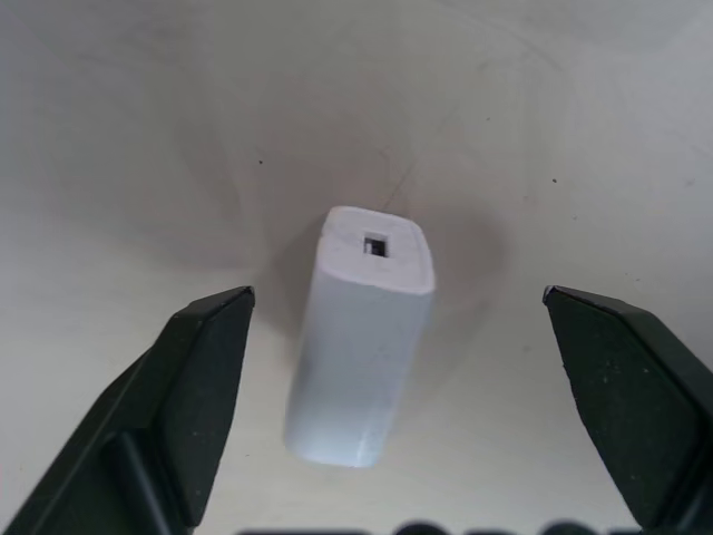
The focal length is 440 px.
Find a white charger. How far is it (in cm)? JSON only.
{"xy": [372, 289], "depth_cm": 8.0}
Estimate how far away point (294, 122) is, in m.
0.09
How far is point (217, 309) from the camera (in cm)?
8.2
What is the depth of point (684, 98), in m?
0.10
